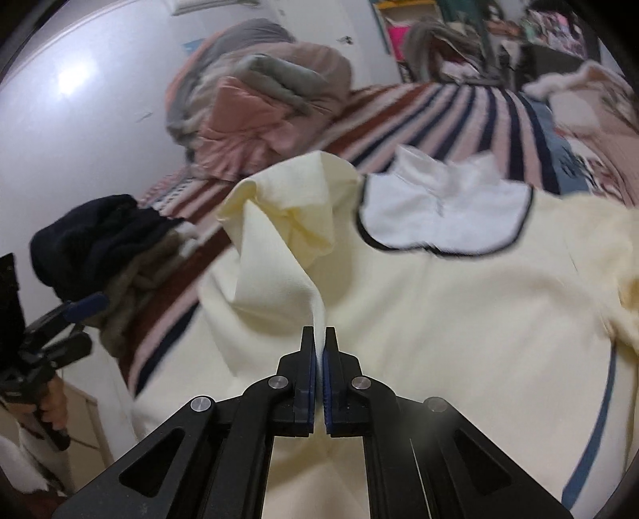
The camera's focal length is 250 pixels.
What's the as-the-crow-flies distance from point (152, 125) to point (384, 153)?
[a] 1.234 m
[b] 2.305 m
[b] 2.305 m
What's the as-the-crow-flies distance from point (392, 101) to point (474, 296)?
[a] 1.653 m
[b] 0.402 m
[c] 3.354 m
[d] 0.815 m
[d] 0.815 m
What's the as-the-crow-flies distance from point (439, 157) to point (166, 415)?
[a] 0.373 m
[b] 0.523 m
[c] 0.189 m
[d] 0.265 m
[b] 0.523 m
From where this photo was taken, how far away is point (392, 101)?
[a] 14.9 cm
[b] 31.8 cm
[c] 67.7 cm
[c] 67.7 cm
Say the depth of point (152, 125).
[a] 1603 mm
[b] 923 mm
[a] 1603 mm
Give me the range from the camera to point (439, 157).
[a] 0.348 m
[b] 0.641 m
[a] 0.348 m
